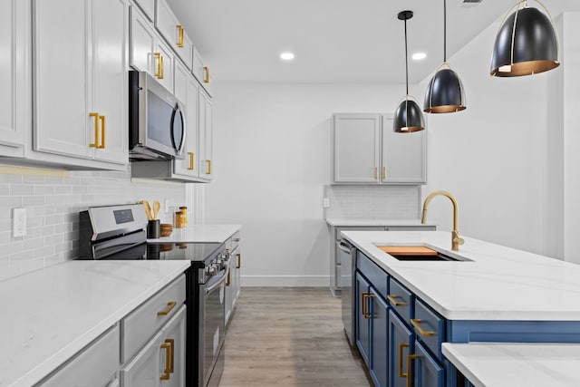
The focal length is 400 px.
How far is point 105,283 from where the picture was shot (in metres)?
1.49

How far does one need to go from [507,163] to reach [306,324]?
3.38 meters

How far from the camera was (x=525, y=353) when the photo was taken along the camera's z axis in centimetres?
107

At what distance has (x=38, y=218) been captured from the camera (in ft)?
5.86

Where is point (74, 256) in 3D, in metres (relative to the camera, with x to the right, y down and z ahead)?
(-1.12, 0.33, 2.06)

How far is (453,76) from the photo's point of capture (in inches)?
90.7

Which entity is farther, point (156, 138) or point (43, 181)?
point (156, 138)

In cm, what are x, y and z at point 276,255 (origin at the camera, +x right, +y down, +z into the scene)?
(-17, 80, 514)

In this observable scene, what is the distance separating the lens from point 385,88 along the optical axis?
16.9ft

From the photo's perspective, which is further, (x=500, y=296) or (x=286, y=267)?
(x=286, y=267)

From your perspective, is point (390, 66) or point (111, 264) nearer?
point (111, 264)

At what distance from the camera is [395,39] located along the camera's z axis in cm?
362

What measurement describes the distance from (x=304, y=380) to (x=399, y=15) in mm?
2757

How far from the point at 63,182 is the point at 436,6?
2770 mm

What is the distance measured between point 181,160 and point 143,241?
28.9 inches

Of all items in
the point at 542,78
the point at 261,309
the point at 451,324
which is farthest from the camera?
the point at 542,78

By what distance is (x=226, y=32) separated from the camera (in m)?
3.48

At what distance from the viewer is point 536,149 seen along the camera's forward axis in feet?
16.1

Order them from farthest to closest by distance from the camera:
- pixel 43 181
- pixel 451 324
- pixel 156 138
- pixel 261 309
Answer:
1. pixel 261 309
2. pixel 156 138
3. pixel 43 181
4. pixel 451 324

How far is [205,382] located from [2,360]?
4.44ft

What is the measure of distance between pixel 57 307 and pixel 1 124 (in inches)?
21.7

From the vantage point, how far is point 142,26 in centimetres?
224

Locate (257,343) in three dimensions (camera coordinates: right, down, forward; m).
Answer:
(-0.26, 1.20, 3.17)
